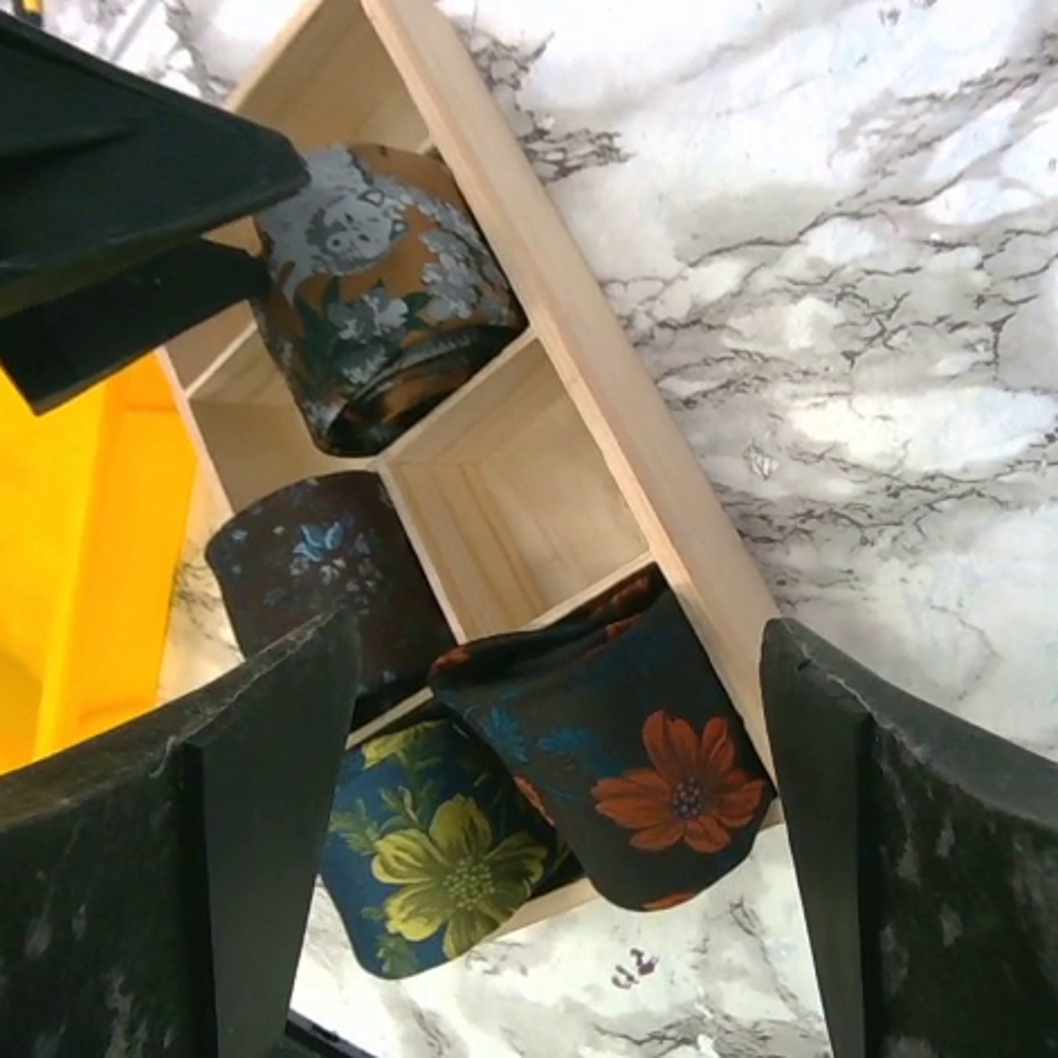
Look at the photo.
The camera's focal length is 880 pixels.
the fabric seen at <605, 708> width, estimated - 5.8 cm
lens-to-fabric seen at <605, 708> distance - 21.4 cm
